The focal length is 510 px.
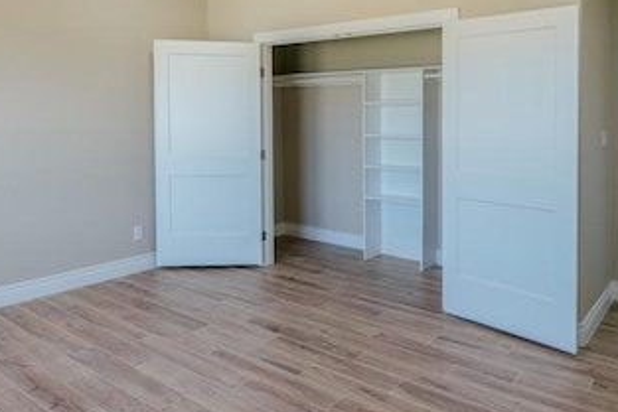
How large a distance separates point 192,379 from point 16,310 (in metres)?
1.83

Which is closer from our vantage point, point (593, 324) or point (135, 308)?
point (593, 324)

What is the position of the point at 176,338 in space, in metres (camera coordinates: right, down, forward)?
(-0.82, 0.82, 3.49)

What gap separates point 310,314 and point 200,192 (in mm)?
1743

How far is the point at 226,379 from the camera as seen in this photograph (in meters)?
2.96

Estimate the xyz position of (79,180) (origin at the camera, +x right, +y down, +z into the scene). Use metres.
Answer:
(-1.87, -0.25, 4.43)

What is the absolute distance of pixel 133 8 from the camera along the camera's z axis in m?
4.55

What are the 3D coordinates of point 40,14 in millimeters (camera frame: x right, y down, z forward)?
(-2062, -1509, 4012)

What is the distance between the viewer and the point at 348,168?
557 centimetres

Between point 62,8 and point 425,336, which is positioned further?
point 62,8

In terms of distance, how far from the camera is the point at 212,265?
4.98 meters

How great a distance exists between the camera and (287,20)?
4468 millimetres

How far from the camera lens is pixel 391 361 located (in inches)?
121

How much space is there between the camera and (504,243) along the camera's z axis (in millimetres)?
3286

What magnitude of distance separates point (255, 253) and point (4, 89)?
242 cm

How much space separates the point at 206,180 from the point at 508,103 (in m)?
2.86

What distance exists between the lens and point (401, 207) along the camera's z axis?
5131 millimetres

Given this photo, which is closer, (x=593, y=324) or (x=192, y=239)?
(x=593, y=324)

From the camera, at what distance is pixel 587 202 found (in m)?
3.12

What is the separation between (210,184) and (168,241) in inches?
25.7

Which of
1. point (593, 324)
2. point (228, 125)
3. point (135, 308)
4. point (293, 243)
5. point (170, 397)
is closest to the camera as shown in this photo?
point (170, 397)

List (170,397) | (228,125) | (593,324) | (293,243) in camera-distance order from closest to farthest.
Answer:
(170,397) → (593,324) → (228,125) → (293,243)

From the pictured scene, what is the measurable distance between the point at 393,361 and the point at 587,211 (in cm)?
153
